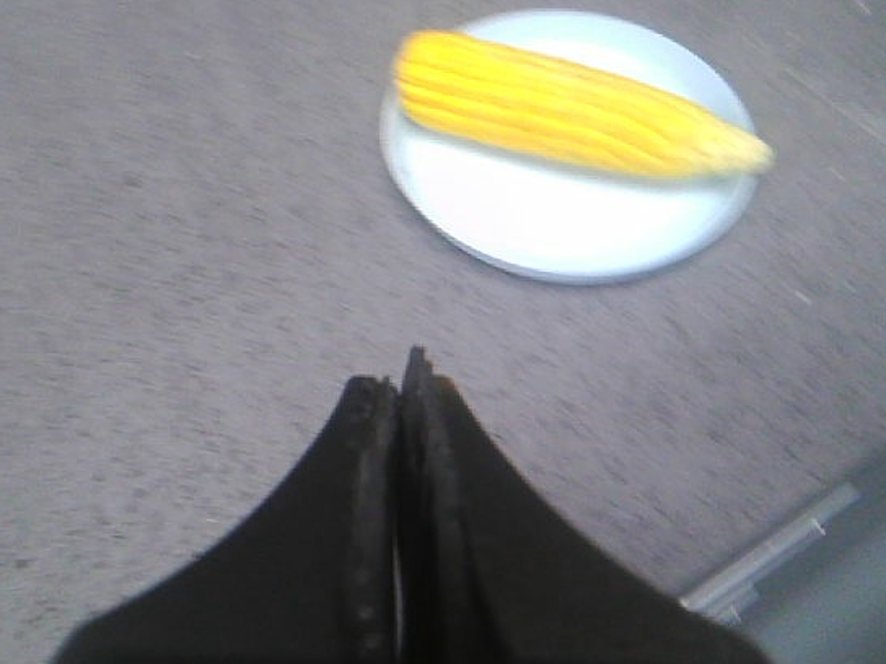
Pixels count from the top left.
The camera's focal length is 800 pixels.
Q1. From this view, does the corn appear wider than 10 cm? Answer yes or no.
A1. no

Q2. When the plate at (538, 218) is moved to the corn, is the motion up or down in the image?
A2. up

